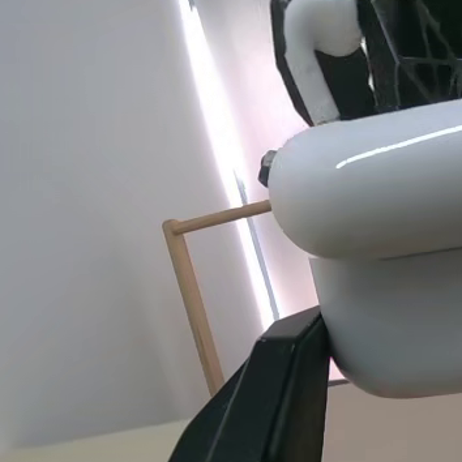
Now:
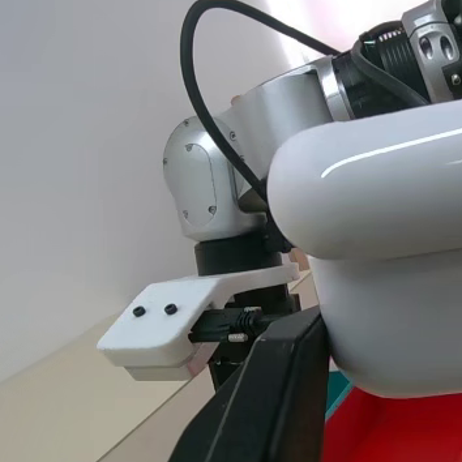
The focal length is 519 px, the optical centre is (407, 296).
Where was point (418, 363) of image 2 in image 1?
moved
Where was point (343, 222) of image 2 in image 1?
moved
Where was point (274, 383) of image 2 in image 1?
on the gripper
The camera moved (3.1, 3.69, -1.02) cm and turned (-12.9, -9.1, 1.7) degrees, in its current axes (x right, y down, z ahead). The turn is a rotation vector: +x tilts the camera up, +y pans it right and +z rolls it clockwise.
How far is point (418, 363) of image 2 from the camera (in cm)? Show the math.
In image 1: it moved, so can't triangulate
Depth by eye ≈ 9.1 cm
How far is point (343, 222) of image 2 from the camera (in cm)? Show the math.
In image 1: it moved, so can't triangulate
Depth by eye ≈ 7.6 cm
